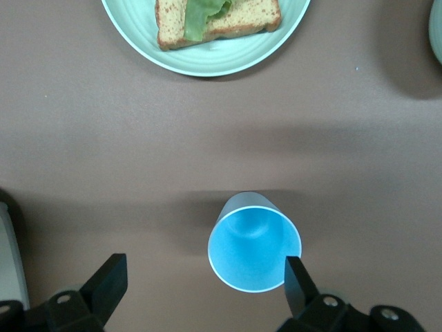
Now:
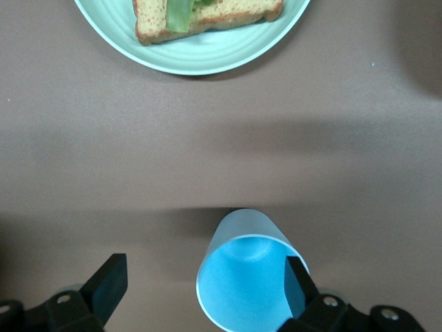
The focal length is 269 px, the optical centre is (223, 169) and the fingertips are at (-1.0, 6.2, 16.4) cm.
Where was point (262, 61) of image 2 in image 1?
[263, 65]
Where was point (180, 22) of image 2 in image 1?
[196, 33]
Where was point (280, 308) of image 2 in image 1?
[276, 271]
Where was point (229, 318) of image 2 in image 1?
[235, 278]
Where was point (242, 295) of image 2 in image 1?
[245, 263]
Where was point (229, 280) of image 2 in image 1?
[234, 251]
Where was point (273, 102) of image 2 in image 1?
[272, 100]
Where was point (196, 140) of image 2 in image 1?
[206, 132]
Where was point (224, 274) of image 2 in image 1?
[229, 246]
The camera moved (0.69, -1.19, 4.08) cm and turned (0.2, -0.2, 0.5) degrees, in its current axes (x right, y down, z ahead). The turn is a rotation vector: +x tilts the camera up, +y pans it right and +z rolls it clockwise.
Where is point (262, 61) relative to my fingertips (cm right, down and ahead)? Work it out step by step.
Match in image 1: (263, 65)
Lens distortion: small
With the camera's turn undone = (263, 65) rotated by (-0.2, 0.2, -0.5) degrees = (263, 66)
Shift in y = 66 - 61 = 5 px, too small to triangulate
Depth: about 23.1 cm
Right of the camera = (x - centre x) * depth / focal length = (262 - 223) * 23.1 / 269 = 3.3 cm
Down from the camera = (y - centre y) * depth / focal length = (61 - 169) * 23.1 / 269 = -9.3 cm
From the fingertips = (right, down, depth) - fingertips = (3.3, -9.3, 23.1) - (-1.0, 6.2, 16.4) = (4.3, -15.5, 6.7) cm
Would closing now pinch that exact spot? no
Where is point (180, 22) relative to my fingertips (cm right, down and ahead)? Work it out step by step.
Match in image 1: (196, 33)
Lens distortion: small
With the camera's turn undone = (196, 33) rotated by (-0.2, 0.2, -0.5) degrees = (196, 34)
Shift in x = 196 - 180 = 16 px
Pixels from centre = 196 - 223 = -27 px
Depth = (focal length * move right - pixels from centre * move ahead) / shift = (269 * 0.69 - (-27) * 4.08) / 16 = (185.61 - (-110.16)) / 16 = 295.77 / 16 = 18.5 cm
Right of the camera = (x - centre x) * depth / focal length = (180 - 223) * 18.5 / 269 = -3.0 cm
Down from the camera = (y - centre y) * depth / focal length = (22 - 169) * 18.5 / 269 = -10.1 cm
From the fingertips = (right, down, depth) - fingertips = (-3.0, -10.1, 18.5) - (-1.0, 6.2, 16.4) = (-2.0, -16.3, 2.1) cm
Would closing now pinch that exact spot? no
